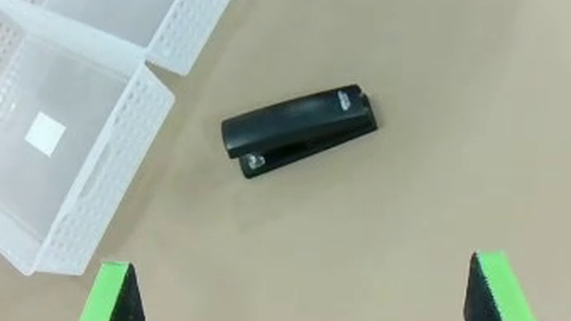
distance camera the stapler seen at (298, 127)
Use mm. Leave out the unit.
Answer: 464
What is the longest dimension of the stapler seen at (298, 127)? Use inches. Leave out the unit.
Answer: 4.6
